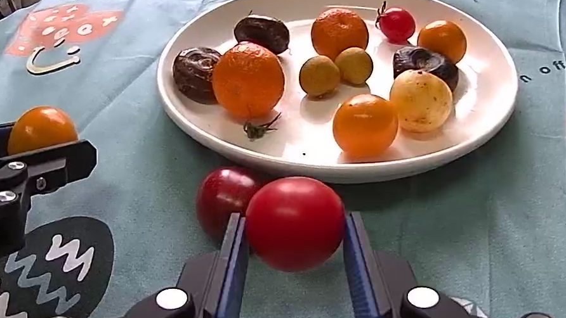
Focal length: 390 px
For a 5cm opening, is the red tomato at (295, 228) narrow enough?
Options: Yes | No
Answer: Yes
Before the grasp: does the mandarin at (249, 80) fit within a 3cm grip aperture?
Options: Yes | No
Answer: No
the white plate vs the red tomato at (295, 228), which is further away
Options: the red tomato | the white plate
Answer: the white plate
Guess how far the mandarin at (249, 80) is from the lens.
Options: 23.2cm | 45.2cm
Answer: 23.2cm
Work out how far the mandarin at (249, 80) is from the red tomato at (295, 228).
Options: 6.6cm | 3.2cm | 1.5cm | 13.7cm
Answer: 13.7cm
